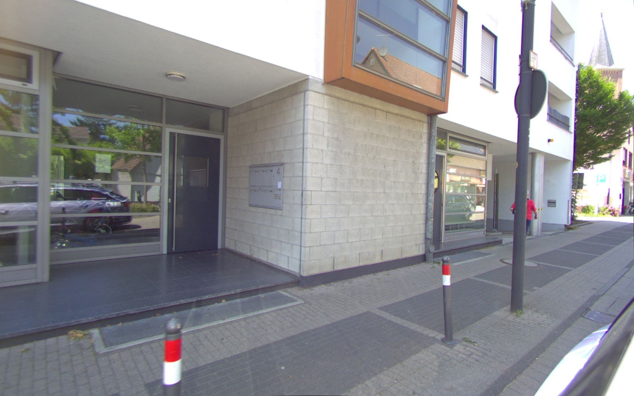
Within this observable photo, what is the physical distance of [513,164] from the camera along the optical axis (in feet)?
52.2

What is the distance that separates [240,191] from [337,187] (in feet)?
7.05

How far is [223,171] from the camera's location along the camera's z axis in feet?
22.2

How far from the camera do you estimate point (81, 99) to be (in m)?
6.52

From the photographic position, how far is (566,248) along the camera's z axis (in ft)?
30.2

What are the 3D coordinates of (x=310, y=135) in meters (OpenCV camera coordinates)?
(-0.03, -0.83, 4.79)

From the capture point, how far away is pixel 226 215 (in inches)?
270

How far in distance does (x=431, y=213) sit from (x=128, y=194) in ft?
34.0

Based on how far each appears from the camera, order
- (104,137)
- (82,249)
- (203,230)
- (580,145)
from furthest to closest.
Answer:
1. (580,145)
2. (104,137)
3. (203,230)
4. (82,249)

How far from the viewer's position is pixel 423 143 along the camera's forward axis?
6661 millimetres

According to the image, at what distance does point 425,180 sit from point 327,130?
2.80 m

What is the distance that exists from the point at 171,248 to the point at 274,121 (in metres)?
3.02

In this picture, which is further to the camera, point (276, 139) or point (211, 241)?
point (211, 241)

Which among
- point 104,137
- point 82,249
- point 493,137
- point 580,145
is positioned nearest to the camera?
point 82,249

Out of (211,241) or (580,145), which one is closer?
(211,241)

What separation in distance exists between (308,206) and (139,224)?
321 centimetres

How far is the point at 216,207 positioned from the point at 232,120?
1.73m

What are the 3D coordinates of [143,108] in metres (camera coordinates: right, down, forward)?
(-3.68, -1.79, 7.11)

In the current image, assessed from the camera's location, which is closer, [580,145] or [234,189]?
[234,189]

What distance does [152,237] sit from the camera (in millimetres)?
5932

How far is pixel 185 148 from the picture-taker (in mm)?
6261

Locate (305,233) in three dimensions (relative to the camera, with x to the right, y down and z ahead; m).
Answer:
(-0.10, 0.56, 4.80)

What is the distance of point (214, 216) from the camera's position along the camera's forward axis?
664cm
